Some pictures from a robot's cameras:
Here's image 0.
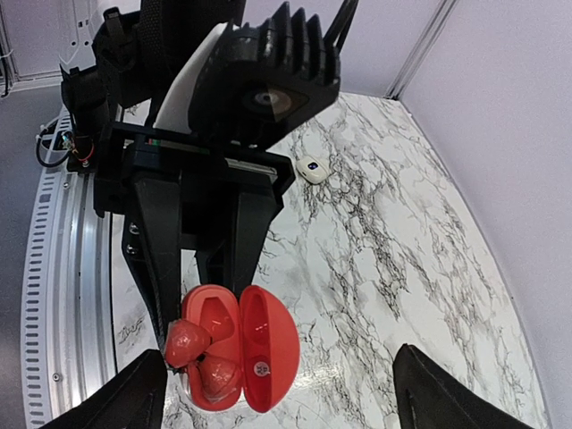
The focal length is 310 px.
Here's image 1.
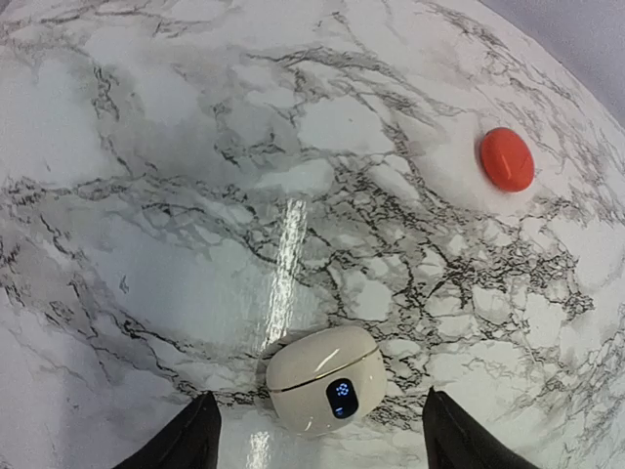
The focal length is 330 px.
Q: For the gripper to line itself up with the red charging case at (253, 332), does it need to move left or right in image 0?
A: left
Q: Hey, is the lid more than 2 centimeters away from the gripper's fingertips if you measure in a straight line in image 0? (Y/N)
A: N
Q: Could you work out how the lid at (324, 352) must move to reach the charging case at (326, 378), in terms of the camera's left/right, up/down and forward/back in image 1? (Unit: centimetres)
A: right: 0.1 centimeters; down: 1.0 centimeters; back: 0.5 centimeters
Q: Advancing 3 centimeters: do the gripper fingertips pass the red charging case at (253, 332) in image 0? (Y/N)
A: Y
